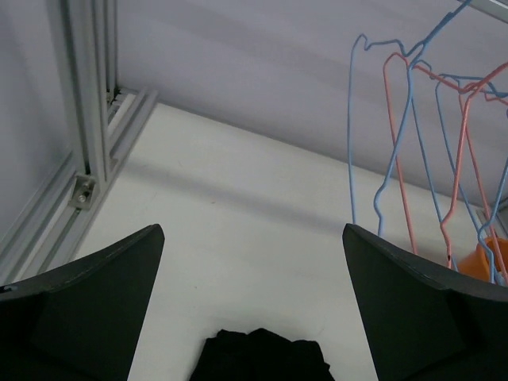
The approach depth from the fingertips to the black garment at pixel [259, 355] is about 2.8 centimeters.
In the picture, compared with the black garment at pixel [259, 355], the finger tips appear higher.
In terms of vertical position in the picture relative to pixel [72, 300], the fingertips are further up.
